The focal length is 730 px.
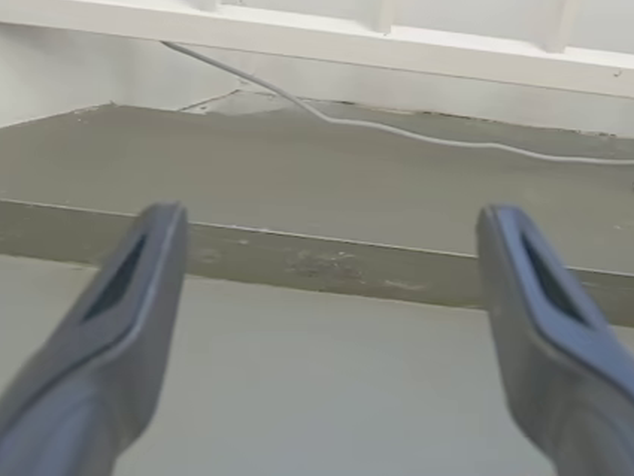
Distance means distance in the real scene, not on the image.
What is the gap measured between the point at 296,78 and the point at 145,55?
0.230 meters

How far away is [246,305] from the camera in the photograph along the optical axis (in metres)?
0.800

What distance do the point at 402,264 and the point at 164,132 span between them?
0.358 meters

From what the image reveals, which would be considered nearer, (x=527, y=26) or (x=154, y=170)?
(x=154, y=170)

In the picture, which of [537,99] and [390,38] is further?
[537,99]

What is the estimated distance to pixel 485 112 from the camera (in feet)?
3.650

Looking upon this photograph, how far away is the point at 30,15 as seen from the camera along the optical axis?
77.6 cm

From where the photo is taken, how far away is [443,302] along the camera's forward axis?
826 millimetres

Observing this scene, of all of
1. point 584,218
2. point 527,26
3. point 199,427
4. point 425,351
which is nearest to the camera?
point 199,427

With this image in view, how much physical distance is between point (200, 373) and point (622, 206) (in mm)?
554

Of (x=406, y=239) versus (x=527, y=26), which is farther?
(x=527, y=26)

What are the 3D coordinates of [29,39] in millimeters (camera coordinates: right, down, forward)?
(-344, -238, 847)

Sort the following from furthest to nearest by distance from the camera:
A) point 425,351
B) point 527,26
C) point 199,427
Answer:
point 527,26
point 425,351
point 199,427

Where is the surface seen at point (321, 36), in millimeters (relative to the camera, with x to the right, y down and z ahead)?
(5, -221, 783)

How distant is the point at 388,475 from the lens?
656mm

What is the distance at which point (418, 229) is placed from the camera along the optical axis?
82.2 centimetres

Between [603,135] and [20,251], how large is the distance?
81.4 centimetres

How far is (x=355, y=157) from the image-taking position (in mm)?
931

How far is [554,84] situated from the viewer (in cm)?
80.6

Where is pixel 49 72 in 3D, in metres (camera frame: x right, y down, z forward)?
(-0.334, -0.208, 0.890)

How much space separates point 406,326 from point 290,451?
20.8 centimetres

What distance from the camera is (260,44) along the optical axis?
792 mm

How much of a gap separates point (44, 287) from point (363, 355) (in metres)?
0.351
